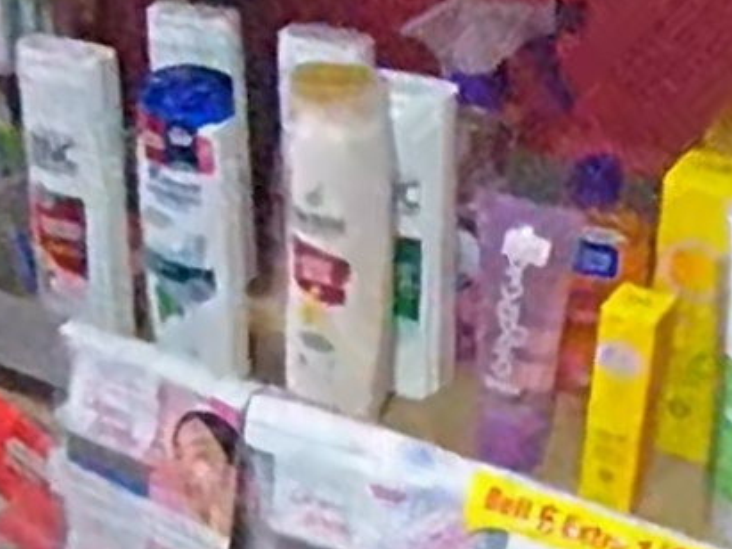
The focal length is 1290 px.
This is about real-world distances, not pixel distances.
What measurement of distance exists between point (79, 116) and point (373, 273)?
174mm

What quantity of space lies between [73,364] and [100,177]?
0.422 feet

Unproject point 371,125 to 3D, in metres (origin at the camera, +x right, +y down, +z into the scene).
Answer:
(0.002, -0.065, 0.579)

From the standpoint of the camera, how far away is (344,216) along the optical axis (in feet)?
1.974

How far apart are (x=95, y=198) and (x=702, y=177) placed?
312 mm

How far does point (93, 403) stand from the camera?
0.587 metres

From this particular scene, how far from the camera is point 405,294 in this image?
65.1 cm

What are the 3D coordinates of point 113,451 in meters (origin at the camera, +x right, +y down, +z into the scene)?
(-0.116, 0.082, 0.588)

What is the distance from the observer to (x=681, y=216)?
586 millimetres

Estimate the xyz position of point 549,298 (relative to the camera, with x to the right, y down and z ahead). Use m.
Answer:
(0.087, 0.012, 0.607)

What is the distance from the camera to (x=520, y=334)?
0.591 meters

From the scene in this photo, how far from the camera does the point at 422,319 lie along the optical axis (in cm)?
65.9

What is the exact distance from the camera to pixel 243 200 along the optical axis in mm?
662

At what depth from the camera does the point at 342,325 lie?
0.640 metres

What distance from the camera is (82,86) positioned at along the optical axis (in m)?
0.660
